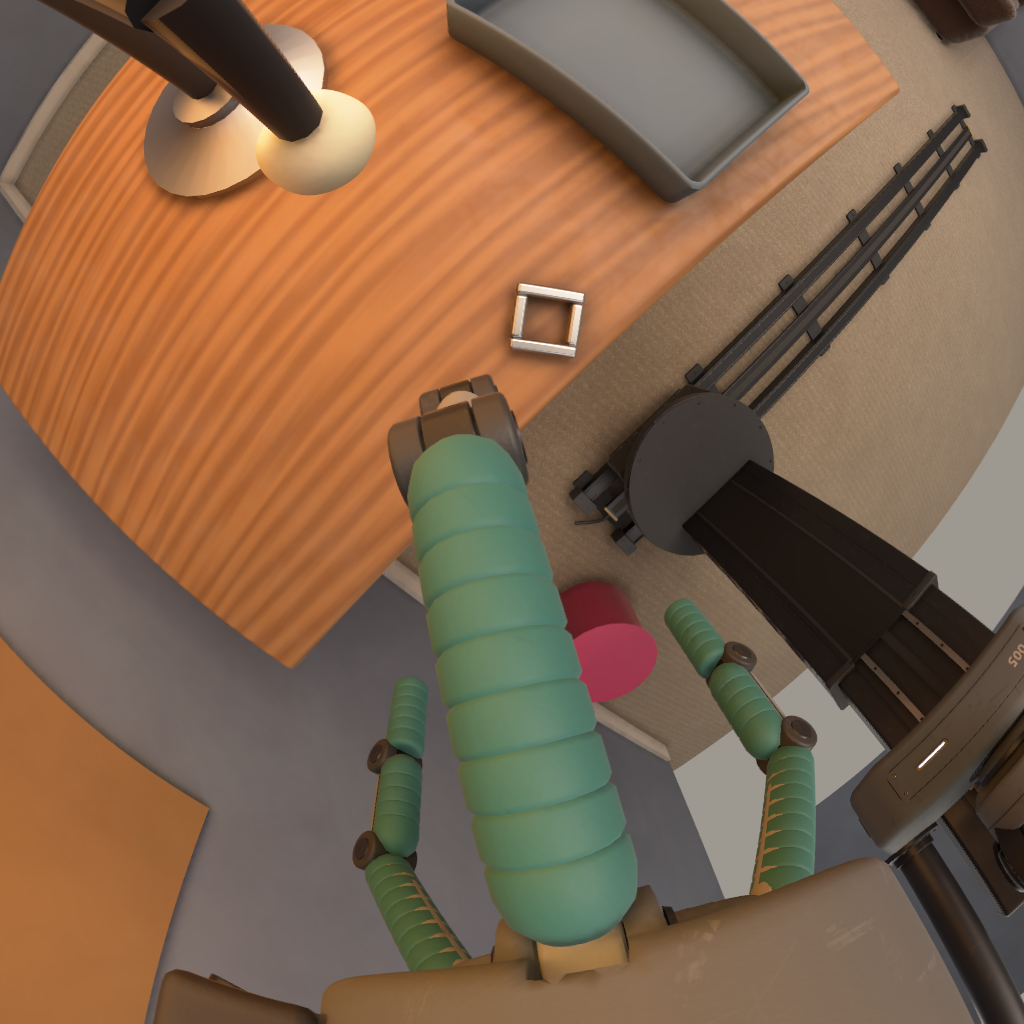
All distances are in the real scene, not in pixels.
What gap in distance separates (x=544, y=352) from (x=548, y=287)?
0.053 m

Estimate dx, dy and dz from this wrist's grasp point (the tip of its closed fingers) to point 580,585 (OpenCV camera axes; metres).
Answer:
(0.214, 0.205, 1.234)

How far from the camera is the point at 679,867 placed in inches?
43.86

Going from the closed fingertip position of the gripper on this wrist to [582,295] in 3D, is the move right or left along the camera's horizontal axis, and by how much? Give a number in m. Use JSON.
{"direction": "right", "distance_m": 0.050}

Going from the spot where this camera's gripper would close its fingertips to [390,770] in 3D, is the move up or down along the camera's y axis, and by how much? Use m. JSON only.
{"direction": "down", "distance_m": 0.063}

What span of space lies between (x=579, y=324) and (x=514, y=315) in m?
0.052

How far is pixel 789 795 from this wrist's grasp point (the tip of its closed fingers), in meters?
0.120

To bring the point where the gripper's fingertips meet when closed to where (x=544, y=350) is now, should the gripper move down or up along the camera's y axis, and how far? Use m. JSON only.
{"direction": "up", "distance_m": 0.157}

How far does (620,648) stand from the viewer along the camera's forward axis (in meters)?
1.230

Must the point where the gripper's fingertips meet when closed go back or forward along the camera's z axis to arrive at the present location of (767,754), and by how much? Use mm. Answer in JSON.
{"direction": "back", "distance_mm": 63}

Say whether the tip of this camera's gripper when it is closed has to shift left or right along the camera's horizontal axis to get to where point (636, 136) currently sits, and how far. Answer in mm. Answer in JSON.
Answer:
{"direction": "right", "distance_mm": 87}

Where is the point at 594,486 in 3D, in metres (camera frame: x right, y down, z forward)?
(0.236, -0.073, 1.265)

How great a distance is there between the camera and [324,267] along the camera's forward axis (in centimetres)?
30.4

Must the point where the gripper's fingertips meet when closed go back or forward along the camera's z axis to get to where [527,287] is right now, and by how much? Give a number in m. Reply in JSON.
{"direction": "forward", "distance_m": 0.141}

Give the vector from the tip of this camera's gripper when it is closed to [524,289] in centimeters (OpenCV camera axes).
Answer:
(0.5, -20.1, 14.2)

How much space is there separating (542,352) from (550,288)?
52mm

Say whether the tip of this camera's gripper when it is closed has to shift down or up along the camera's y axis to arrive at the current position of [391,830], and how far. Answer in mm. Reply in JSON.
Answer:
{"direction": "down", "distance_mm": 73}

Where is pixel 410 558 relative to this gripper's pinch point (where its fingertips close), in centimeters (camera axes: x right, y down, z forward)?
(-31.7, 11.3, 117.3)

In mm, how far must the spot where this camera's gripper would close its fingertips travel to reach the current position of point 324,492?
273

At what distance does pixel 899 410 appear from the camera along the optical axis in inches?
50.97
